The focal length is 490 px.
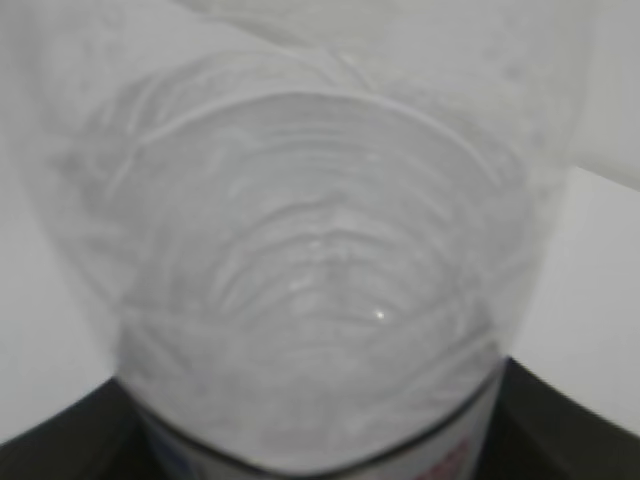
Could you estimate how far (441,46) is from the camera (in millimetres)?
362

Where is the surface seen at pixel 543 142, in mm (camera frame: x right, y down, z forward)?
(163, -59, 364)

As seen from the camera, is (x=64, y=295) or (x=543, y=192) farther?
(x=543, y=192)

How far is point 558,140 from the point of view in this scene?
0.360 metres

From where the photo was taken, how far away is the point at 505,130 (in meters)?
0.365

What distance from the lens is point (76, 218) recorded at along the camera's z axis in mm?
280

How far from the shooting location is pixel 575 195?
33.7cm

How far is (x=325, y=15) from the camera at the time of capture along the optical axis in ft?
1.306

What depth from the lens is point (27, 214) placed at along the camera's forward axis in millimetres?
278

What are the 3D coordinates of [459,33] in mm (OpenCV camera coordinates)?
(98, -135, 352)

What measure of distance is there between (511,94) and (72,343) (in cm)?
31.9

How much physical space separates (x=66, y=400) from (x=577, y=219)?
304 mm

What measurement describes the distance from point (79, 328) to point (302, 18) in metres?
0.296

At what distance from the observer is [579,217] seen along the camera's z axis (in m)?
0.322

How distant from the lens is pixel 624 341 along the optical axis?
0.256 m

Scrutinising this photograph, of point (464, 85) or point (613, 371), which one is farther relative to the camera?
point (464, 85)

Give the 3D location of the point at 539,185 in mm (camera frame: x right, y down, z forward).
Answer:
(149, -25, 338)

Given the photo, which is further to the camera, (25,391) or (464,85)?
(464,85)

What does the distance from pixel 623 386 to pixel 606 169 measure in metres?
0.178

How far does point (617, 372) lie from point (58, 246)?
0.293m
